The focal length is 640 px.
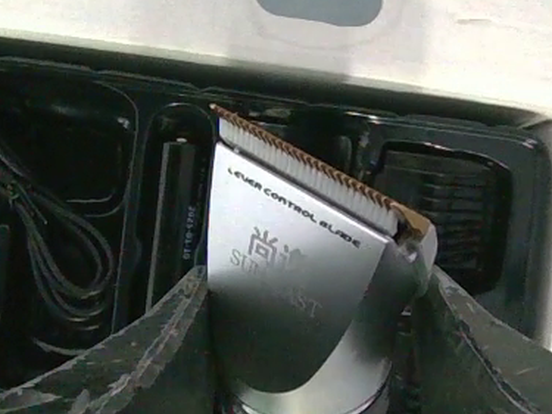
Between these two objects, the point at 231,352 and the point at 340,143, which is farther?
the point at 340,143

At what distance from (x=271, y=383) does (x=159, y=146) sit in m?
0.114

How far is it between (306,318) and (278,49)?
0.115 meters

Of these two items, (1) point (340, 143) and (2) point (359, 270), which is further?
(1) point (340, 143)

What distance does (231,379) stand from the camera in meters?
0.140

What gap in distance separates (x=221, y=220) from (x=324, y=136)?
10.1 centimetres

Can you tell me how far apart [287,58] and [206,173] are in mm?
49

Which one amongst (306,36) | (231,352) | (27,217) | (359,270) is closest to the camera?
(359,270)

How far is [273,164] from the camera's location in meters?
0.124

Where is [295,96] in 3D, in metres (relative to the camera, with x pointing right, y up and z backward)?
(0.007, 0.040, -0.228)

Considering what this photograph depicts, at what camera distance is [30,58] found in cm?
22.2

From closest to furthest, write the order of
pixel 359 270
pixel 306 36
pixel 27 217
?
1. pixel 359 270
2. pixel 306 36
3. pixel 27 217

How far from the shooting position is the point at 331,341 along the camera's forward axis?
0.124 meters

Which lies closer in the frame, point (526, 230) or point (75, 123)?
point (526, 230)

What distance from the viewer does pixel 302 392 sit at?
13.2cm

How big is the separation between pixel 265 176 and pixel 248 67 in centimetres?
10.3

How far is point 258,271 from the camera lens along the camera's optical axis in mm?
129

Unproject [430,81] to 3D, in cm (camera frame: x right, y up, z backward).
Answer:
(5.3, 4.3, -21.4)

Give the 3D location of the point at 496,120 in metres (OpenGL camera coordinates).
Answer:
(0.081, 0.032, -0.226)

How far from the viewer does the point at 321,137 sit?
0.225 meters

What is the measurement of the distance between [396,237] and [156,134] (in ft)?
0.425

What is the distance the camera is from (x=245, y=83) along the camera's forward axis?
0.741 feet

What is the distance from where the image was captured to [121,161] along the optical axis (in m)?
0.239
